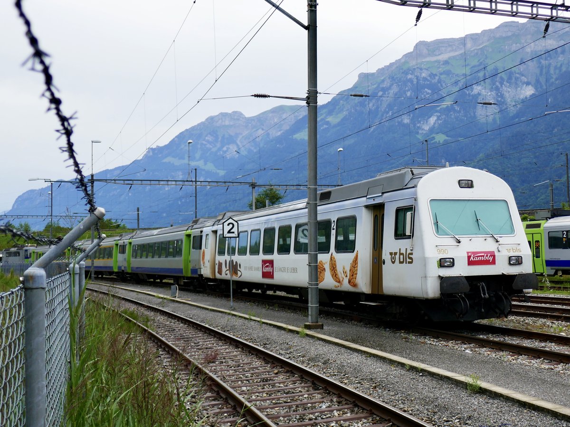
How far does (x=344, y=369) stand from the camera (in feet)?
28.0

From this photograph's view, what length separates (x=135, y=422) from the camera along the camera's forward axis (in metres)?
4.33

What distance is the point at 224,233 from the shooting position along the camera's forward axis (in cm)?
1827

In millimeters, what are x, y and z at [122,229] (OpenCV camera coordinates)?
(-18825, 1814, 70750)

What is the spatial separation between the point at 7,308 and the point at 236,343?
9.26 m

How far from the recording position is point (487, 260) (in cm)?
1148

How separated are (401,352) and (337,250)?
5.01 meters

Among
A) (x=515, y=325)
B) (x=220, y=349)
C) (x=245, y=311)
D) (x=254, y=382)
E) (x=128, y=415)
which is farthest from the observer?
(x=245, y=311)

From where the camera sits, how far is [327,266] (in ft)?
48.8

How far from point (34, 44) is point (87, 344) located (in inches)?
249

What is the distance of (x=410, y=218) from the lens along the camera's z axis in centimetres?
1158

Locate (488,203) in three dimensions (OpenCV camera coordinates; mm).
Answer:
(4053, -199, 12203)

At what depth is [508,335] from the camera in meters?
11.4

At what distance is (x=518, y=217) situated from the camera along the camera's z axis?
1261 cm

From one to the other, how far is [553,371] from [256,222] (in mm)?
13009

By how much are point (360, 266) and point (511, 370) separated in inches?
211

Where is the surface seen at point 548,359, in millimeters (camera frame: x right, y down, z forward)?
(3820, 2122, 8867)

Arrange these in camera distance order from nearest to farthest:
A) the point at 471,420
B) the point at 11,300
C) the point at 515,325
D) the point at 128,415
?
the point at 11,300 < the point at 128,415 < the point at 471,420 < the point at 515,325

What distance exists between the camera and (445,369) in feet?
26.8

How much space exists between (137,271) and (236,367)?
29048 millimetres

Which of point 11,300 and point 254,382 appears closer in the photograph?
point 11,300

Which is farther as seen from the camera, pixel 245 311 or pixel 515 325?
pixel 245 311

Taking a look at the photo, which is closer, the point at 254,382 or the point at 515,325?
the point at 254,382
